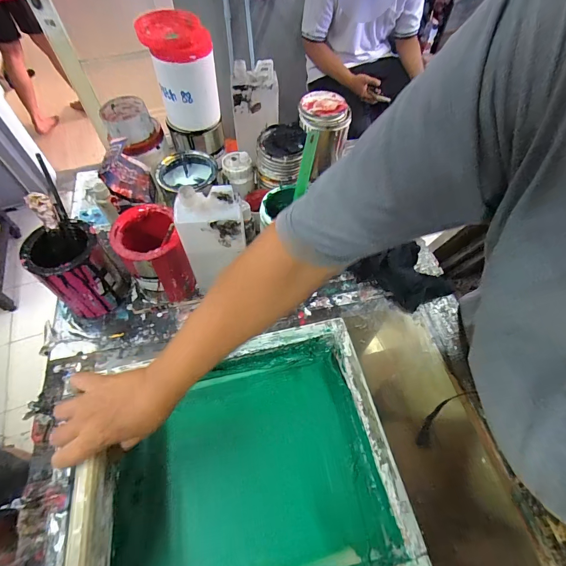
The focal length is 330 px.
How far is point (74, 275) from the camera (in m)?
0.515
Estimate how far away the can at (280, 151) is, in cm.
67.8
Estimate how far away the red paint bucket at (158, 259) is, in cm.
56.9
